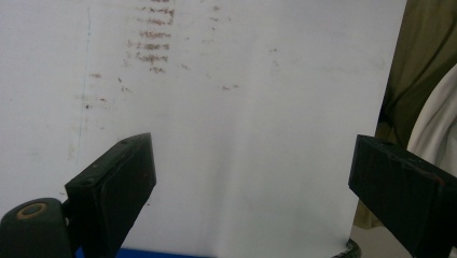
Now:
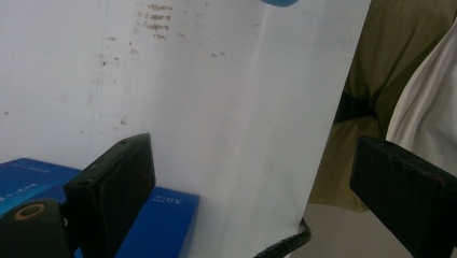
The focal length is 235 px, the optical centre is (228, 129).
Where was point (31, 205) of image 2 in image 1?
on the gripper
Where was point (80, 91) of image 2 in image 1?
[57, 143]
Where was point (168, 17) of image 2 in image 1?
[166, 46]
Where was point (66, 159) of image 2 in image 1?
hidden
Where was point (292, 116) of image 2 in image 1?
[323, 154]
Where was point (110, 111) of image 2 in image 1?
hidden
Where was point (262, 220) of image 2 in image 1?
out of view
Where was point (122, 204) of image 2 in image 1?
on the gripper
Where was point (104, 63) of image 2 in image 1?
[87, 107]
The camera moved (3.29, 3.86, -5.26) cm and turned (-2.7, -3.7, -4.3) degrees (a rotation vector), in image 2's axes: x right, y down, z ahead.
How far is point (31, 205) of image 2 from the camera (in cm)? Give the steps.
Same point in image 1: it moves with the camera, so can't triangulate
Depth by eye ~ 6.2 cm
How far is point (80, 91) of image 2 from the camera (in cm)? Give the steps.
Same point in image 1: (57, 143)
Lens distortion: small
Corrected for the turn = (57, 143) rotated by (2.7, 3.7, 4.3) degrees = (79, 120)
Shift in y = 120 - 91 = 29 px
Pixels from centre = 120 - 129 = -9 px
Depth = (focal length * move down - pixels from centre * move ahead) / shift = (235 * 3.86 - (-9) * (-5.26)) / 29 = (907.1 - 47.34) / 29 = 859.76 / 29 = 29.6 cm
